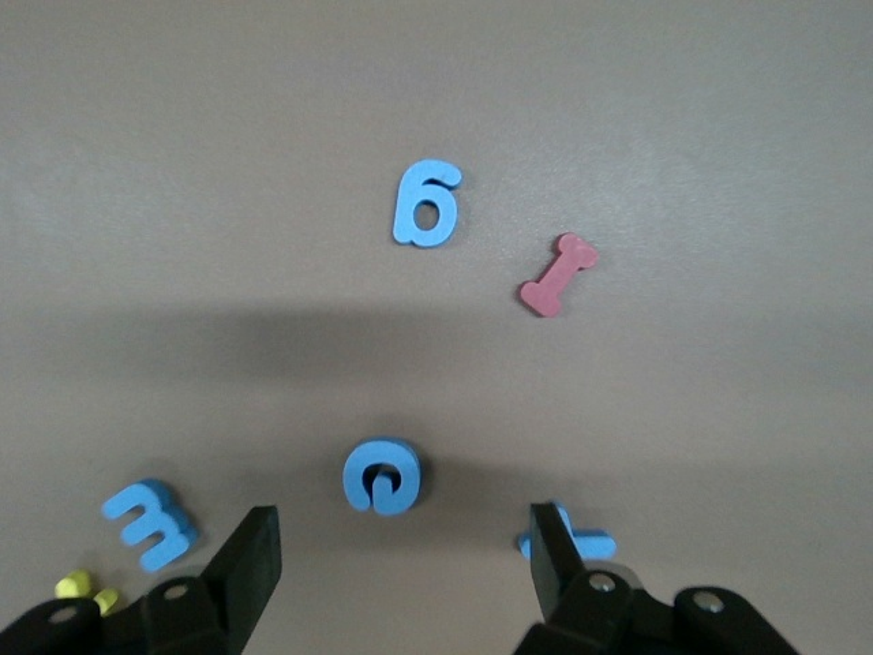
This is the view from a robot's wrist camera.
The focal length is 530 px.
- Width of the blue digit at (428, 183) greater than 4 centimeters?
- nope
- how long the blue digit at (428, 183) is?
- 0.033 meters
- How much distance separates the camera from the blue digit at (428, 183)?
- 0.208 meters
